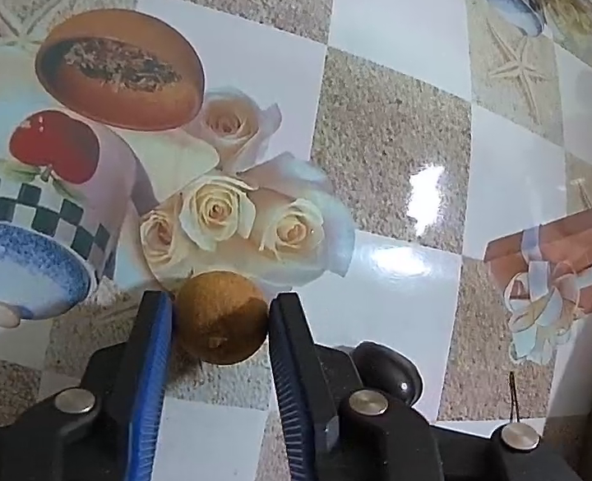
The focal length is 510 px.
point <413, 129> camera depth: 18 cm.
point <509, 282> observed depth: 19 cm.
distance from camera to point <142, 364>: 9 cm.
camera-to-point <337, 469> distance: 7 cm.
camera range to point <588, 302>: 22 cm.
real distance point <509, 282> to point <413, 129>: 7 cm.
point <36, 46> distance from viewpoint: 13 cm.
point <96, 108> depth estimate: 14 cm.
